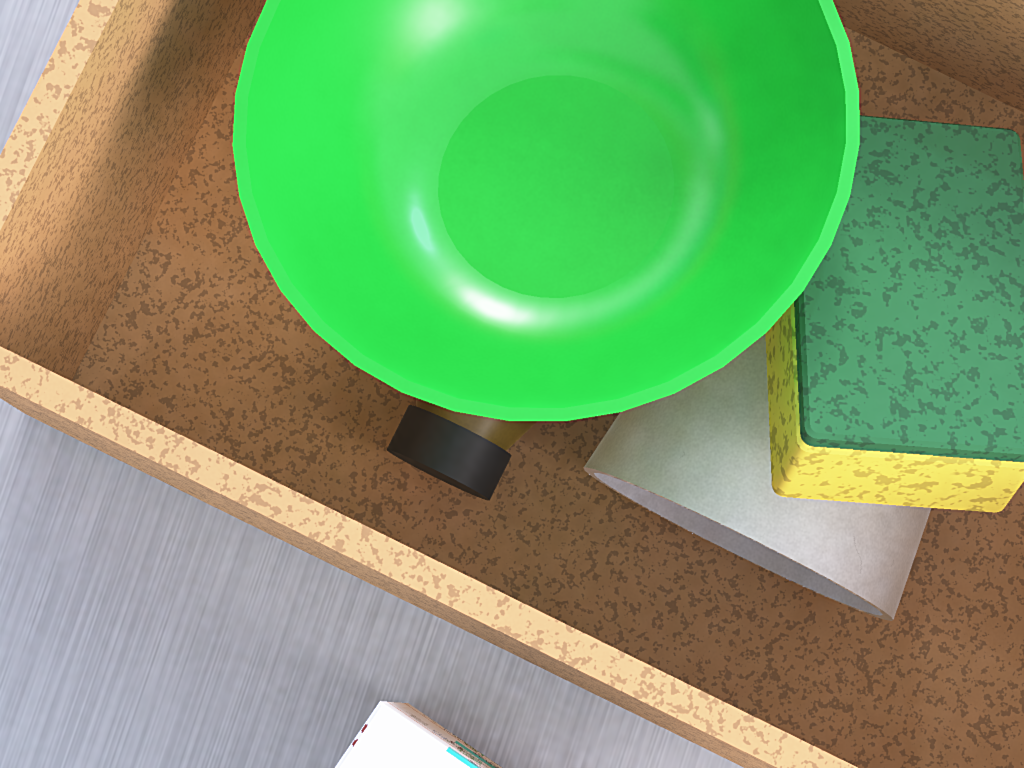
The sponge at column 910, row 330 and the point at column 383, row 119 sit about one hundred thirty-six millimetres from each other.
The sponge at column 910, row 330 sits seven hundred one millimetres from the camera.
The depth at the bowl at column 544, row 186 is seven hundred thirty-five millimetres.
